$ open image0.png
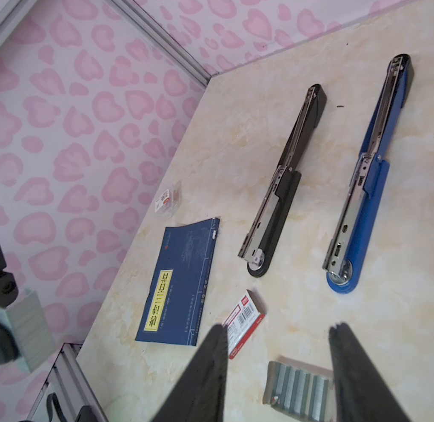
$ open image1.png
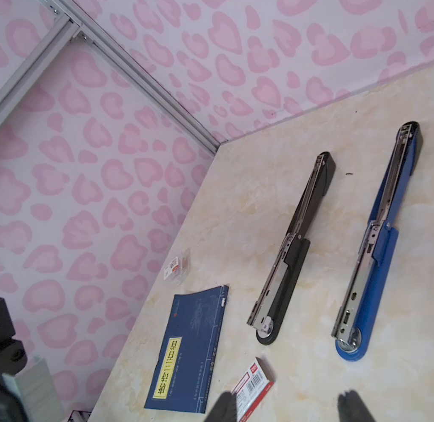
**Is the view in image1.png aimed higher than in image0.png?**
Yes.

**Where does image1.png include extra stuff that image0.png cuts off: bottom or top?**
Top.

